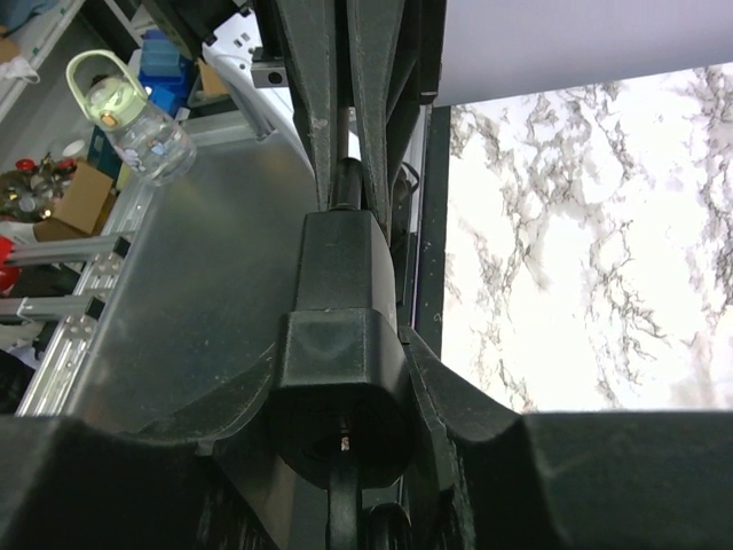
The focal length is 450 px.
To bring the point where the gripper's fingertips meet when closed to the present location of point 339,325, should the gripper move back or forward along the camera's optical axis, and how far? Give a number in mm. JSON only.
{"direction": "back", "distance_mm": 61}

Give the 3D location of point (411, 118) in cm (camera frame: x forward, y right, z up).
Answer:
(18.1, 1.7, 6.4)

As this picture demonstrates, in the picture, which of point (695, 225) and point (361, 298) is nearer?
point (361, 298)

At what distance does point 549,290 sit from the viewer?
51.7 cm

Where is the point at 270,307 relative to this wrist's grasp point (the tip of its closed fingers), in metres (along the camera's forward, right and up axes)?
(0.472, -0.130, -0.022)

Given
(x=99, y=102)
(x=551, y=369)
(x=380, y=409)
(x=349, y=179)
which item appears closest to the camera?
(x=380, y=409)

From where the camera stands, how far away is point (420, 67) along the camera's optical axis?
0.173m

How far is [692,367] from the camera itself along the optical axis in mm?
435

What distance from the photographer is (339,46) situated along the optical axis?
0.442 feet

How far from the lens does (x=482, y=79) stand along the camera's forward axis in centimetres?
70.3

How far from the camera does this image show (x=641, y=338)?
46.1 cm

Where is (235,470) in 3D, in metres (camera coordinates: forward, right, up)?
(0.068, -0.020, -0.029)

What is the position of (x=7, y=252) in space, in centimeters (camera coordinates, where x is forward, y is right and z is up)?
(82.8, -67.5, 4.6)

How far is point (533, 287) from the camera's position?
1.720 feet

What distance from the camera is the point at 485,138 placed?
0.659 m

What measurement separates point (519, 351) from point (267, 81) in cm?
40.3

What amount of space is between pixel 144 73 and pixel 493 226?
6.779 feet

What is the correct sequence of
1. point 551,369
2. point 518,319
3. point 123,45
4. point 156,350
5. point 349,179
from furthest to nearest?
point 123,45, point 156,350, point 518,319, point 551,369, point 349,179

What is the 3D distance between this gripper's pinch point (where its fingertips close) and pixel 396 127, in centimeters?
8.3

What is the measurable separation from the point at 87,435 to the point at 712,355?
0.538 m

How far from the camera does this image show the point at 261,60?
185mm

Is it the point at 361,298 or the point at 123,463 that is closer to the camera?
the point at 123,463

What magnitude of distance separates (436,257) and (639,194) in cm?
25.6

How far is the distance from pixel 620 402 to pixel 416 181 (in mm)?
385

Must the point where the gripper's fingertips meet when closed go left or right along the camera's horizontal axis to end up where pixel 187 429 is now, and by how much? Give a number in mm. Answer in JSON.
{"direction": "left", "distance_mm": 23}

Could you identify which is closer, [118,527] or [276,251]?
[118,527]

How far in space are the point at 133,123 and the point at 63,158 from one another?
1.539 m
